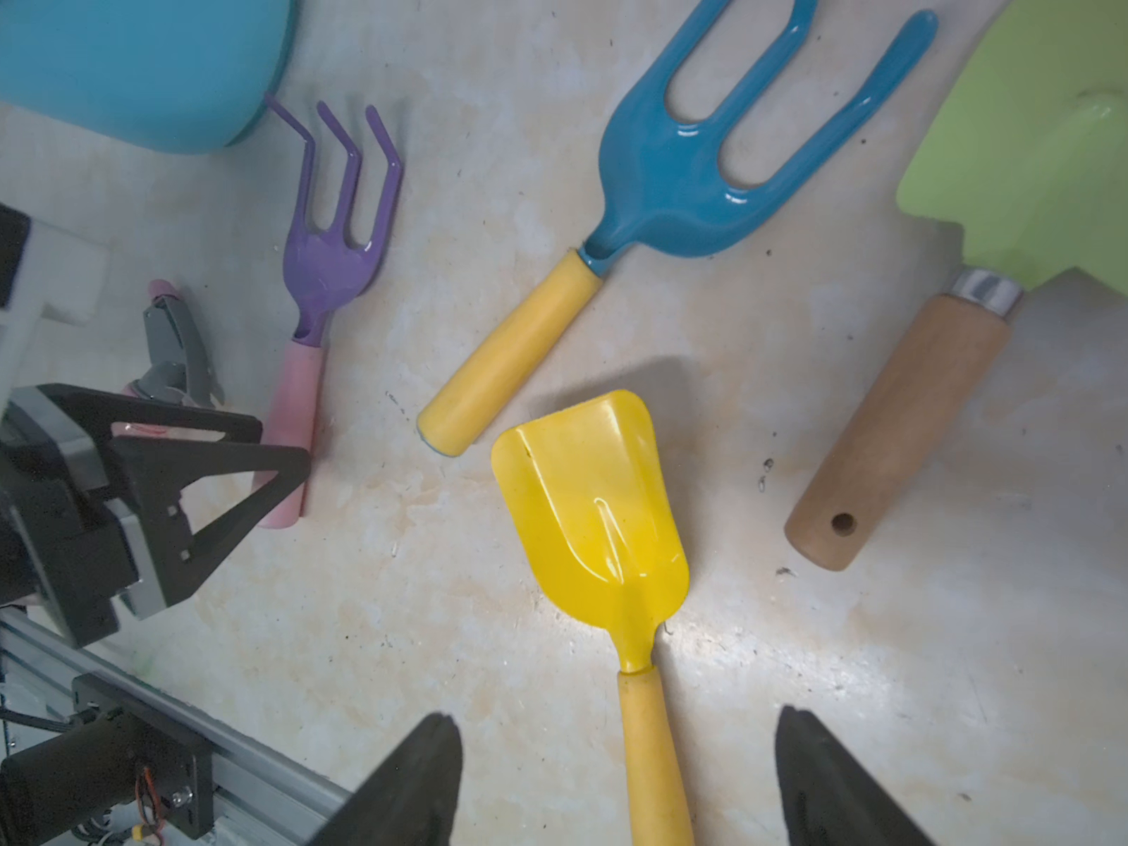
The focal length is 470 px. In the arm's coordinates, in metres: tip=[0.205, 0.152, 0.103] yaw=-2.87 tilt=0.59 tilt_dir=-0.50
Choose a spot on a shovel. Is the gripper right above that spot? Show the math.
Shovel: at (596, 512)
Spot straight below the gripper: (728, 575)
Gap right in the picture ≈ -0.050 m
Gap up in the picture ≈ 0.019 m
Picture right, in the arm's axes = (cos(yaw), sin(yaw)) = (cos(-2.87), sin(-2.87)) = (-0.963, -0.268)
Picture up, in the arm's axes = (-sin(yaw), cos(yaw)) = (0.268, -0.963)
Move = gap right × picture right + gap up × picture up = -0.050 × (-0.963, -0.268) + 0.019 × (0.268, -0.963) = (0.053, -0.005) m
Target = tip + move = (0.205, 0.152) + (0.053, -0.005) = (0.258, 0.147) m
Length of the move = √(0.053² + (-0.005)²) = 0.053 m
Lined up (within 0.02 m)? 0.053 ≥ 0.02, so no
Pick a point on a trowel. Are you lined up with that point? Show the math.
Trowel: at (1094, 140)
Spot straight below the gripper: (728, 575)
Gap right in the picture ≈ 0.092 m
Gap up in the picture ≈ 0.122 m
Picture right, in the arm's axes = (cos(yaw), sin(yaw)) = (cos(-2.87), sin(-2.87)) = (-0.963, -0.268)
Picture up, in the arm's axes = (-sin(yaw), cos(yaw)) = (0.268, -0.963)
Move = gap right × picture right + gap up × picture up = 0.092 × (-0.963, -0.268) + 0.122 × (0.268, -0.963) = (-0.056, -0.142) m
Target = tip + move = (0.205, 0.152) + (-0.056, -0.142) = (0.149, 0.010) m
Length of the move = √((-0.056)² + (-0.142)²) = 0.153 m
Lined up (within 0.02 m)? 0.153 ≥ 0.02, so no
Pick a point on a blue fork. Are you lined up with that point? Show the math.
Blue fork: at (677, 182)
Spot straight below the gripper: (728, 575)
Gap right in the picture ≈ -0.019 m
Gap up in the picture ≈ 0.133 m
Picture right, in the arm's axes = (cos(yaw), sin(yaw)) = (cos(-2.87), sin(-2.87)) = (-0.963, -0.268)
Picture up, in the arm's axes = (-sin(yaw), cos(yaw)) = (0.268, -0.963)
Move = gap right × picture right + gap up × picture up = -0.019 × (-0.963, -0.268) + 0.133 × (0.268, -0.963) = (0.054, -0.123) m
Target = tip + move = (0.205, 0.152) + (0.054, -0.123) = (0.259, 0.029) m
Length of the move = √(0.054² + (-0.123)²) = 0.134 m
Lined up (within 0.02 m)? 0.134 ≥ 0.02, so no
